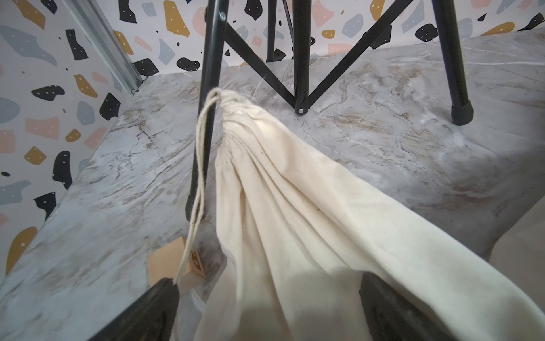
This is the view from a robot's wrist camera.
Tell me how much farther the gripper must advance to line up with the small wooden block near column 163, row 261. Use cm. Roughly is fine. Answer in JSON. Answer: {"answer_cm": 4}
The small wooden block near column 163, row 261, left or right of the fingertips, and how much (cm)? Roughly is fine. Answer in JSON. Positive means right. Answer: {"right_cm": -8}
